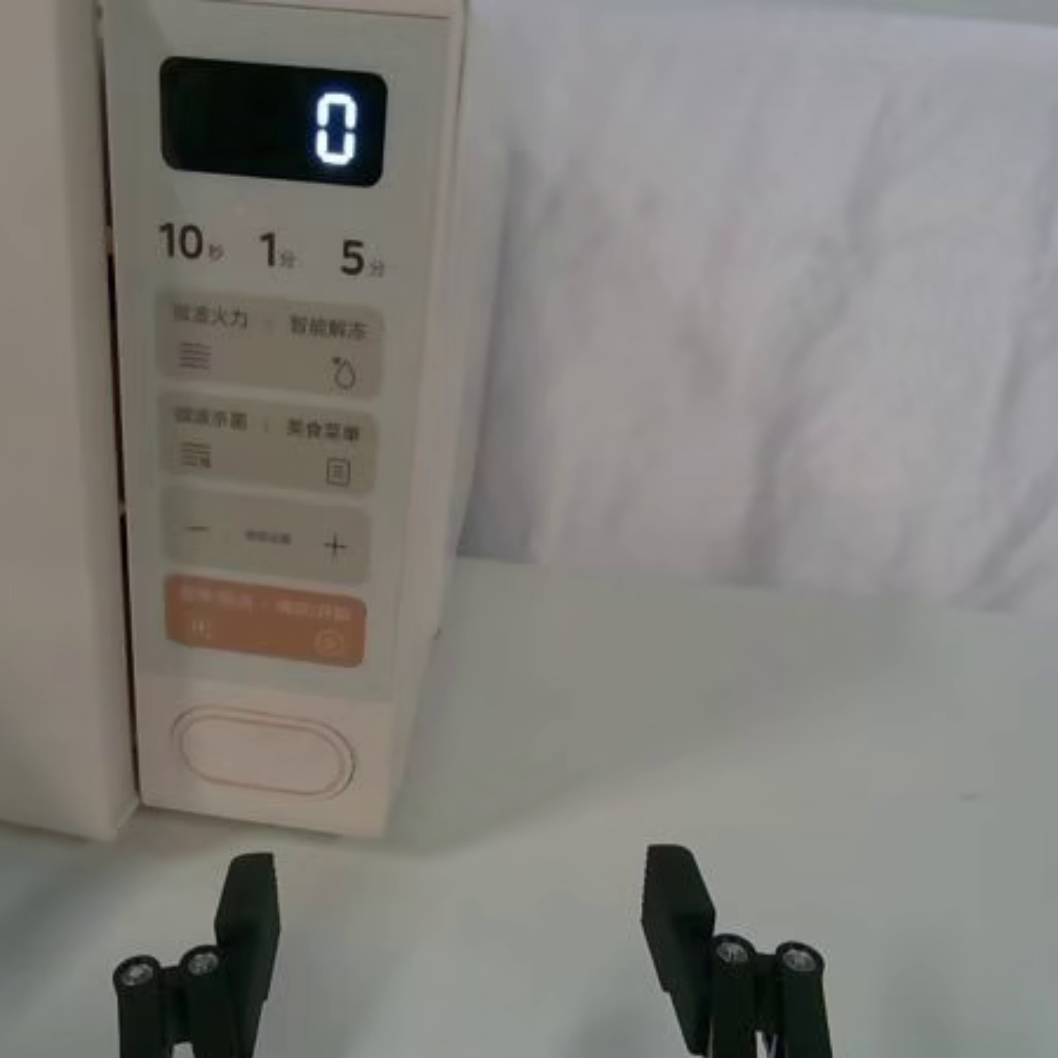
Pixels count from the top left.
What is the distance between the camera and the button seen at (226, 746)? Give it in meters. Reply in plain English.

The distance from the camera to the button seen at (226, 746) is 0.283m.

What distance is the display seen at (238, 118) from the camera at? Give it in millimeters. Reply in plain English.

The display seen at (238, 118) appears at a camera distance of 208mm.

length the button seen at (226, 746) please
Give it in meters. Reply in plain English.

A ruler laid along the button seen at (226, 746) would read about 0.056m.

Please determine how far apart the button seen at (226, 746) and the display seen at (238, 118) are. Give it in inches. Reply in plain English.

Straight-line distance, the button seen at (226, 746) to the display seen at (238, 118): 6.8in.

